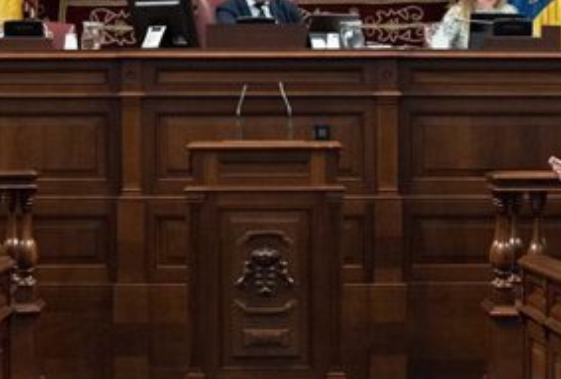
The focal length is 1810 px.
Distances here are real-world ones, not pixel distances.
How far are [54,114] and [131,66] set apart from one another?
17.2 inches

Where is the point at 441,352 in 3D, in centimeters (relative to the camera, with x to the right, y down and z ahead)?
(74, 75, 836)

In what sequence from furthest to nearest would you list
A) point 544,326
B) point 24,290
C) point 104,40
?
1. point 104,40
2. point 24,290
3. point 544,326

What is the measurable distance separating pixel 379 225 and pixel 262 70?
93 centimetres

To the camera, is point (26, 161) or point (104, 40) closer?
point (26, 161)

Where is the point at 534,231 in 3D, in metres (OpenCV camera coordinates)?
(1.04, 0.17, 7.41)

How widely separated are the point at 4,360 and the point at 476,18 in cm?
329

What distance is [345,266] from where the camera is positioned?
839 cm

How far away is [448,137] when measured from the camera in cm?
859

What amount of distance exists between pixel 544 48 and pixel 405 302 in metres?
1.46

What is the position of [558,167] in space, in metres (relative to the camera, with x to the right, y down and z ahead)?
(1.00, -0.08, 6.48)

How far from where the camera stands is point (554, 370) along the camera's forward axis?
6.28 meters

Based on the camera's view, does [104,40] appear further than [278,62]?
Yes

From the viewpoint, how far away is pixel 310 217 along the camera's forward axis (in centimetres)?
745

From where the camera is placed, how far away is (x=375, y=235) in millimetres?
8440

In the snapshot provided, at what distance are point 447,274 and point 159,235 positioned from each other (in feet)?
4.43

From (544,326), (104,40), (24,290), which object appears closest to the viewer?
(544,326)

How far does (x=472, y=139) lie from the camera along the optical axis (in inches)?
339

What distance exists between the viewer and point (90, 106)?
8569mm

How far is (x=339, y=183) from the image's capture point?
766 centimetres

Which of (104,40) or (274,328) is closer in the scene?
(274,328)

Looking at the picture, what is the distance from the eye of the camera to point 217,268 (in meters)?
7.45

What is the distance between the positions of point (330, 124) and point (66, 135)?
125cm
